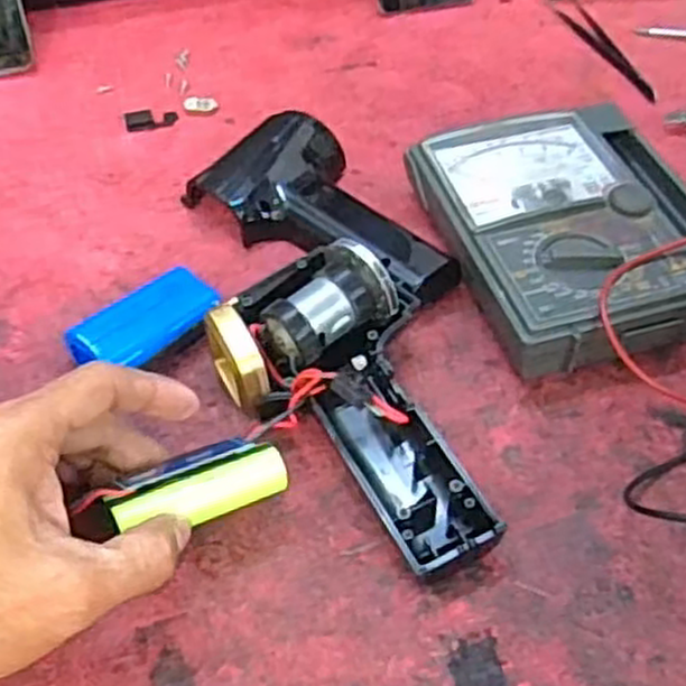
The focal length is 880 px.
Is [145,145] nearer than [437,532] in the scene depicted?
No

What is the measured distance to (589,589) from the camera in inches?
13.12

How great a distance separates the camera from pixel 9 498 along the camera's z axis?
269 millimetres

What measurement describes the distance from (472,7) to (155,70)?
8.94 inches

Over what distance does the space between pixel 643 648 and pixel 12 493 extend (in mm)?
224

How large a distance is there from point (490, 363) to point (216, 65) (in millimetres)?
289

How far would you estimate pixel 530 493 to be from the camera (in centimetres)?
36.2

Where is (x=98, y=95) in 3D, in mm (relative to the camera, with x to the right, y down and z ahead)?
(-151, -153, 548)

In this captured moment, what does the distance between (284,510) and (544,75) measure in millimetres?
349

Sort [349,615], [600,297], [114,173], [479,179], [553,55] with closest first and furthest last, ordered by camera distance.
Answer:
[349,615]
[600,297]
[479,179]
[114,173]
[553,55]

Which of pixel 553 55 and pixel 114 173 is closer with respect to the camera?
pixel 114 173

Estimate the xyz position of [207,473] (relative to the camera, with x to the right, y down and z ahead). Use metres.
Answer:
(-0.050, 0.049, 0.330)

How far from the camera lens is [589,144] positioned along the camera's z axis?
463mm

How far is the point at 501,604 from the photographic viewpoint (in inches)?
12.96

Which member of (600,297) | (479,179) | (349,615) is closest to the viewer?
(349,615)

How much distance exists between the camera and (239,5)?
0.63 m

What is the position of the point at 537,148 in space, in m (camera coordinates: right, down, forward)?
(0.102, -0.102, 0.463)

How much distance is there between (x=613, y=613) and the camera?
1.071 ft

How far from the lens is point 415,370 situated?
1.328 ft

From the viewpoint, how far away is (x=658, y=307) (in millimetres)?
388

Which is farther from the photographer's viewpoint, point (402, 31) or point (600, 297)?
point (402, 31)

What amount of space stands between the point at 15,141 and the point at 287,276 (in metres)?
0.22

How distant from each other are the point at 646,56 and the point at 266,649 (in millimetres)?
456
